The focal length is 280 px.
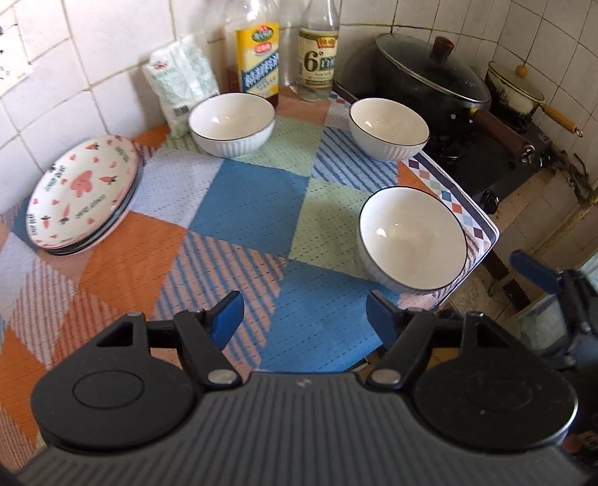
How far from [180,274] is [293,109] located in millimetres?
339

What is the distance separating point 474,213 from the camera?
35.7 cm

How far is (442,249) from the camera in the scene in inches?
10.65

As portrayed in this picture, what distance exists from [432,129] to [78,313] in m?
0.62

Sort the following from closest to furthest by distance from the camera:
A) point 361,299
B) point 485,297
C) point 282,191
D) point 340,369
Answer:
point 340,369, point 361,299, point 282,191, point 485,297

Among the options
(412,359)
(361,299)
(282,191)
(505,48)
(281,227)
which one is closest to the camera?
(412,359)

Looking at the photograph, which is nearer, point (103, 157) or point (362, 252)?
point (362, 252)

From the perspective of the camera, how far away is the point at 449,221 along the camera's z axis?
0.28 meters

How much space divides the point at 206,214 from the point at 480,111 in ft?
1.39

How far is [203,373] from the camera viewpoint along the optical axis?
61mm

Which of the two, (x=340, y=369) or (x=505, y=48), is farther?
(x=505, y=48)

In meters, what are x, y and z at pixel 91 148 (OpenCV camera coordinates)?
(-0.335, -0.131, 0.340)

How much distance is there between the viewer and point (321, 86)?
452 mm

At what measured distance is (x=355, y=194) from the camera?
361 mm

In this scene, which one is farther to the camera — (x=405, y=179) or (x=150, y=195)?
(x=405, y=179)

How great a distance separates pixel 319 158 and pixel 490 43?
0.93 meters

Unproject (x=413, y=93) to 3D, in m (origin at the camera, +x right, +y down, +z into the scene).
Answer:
(0.194, -0.234, 0.410)

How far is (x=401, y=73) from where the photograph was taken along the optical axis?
1.311 ft

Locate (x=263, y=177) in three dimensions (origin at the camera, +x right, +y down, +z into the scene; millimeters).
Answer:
(-49, -71, 369)

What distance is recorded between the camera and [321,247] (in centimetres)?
31.5

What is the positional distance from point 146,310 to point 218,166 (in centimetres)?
21.6

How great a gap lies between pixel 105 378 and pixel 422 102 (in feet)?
1.69

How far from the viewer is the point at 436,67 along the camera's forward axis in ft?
1.31
